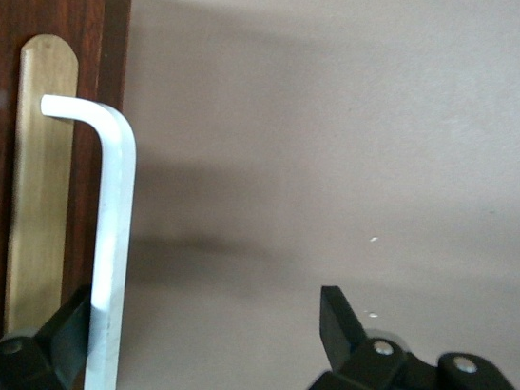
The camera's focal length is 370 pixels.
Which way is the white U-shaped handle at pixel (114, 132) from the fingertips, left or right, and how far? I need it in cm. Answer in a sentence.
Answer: In the left-right direction, the white U-shaped handle at pixel (114, 132) is displaced from the claw by 3.1 cm left.
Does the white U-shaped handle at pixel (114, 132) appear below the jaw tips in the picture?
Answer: No.
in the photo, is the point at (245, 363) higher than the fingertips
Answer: No.
